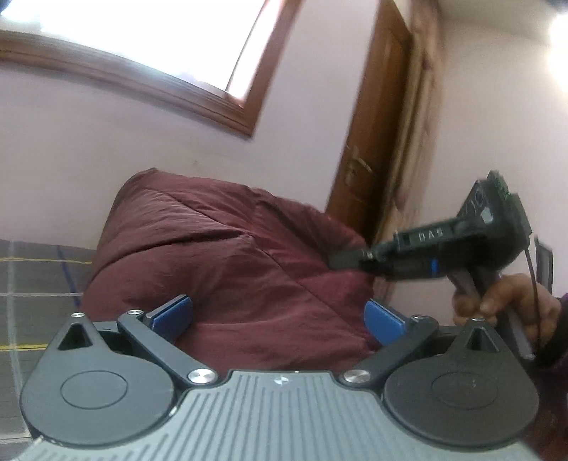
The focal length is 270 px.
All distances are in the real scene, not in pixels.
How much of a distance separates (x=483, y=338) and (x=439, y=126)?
192.8cm

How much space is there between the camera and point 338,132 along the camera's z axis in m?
1.044

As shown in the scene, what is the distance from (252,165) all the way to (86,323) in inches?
28.87

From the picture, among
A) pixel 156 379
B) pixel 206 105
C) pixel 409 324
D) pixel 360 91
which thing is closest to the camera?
pixel 156 379

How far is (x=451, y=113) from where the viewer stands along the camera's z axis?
1.422 m

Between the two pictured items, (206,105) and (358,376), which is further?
(206,105)

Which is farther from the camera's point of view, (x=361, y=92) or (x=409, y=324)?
(x=361, y=92)

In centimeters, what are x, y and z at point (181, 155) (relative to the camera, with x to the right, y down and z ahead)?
(-24.2, -19.7, 58.0)

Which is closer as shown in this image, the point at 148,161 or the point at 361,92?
the point at 148,161

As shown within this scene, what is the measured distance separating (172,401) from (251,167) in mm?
758

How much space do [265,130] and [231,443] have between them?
80.7 centimetres

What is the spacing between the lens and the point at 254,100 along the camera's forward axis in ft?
2.220

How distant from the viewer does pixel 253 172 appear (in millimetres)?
775

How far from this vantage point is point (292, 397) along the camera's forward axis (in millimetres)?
54

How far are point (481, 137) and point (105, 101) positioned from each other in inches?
75.15

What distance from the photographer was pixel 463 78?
1.325 m

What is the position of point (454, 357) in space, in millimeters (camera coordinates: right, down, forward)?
(51, 35, 61)

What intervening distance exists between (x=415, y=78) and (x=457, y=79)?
448 millimetres

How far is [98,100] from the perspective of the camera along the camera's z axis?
15.00 inches

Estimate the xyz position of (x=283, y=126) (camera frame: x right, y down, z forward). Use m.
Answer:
(0.001, -0.362, 0.808)

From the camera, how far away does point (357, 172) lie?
124.5cm

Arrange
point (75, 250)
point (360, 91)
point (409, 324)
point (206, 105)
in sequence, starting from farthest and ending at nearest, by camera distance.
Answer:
1. point (360, 91)
2. point (206, 105)
3. point (75, 250)
4. point (409, 324)

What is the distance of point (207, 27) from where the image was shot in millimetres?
521
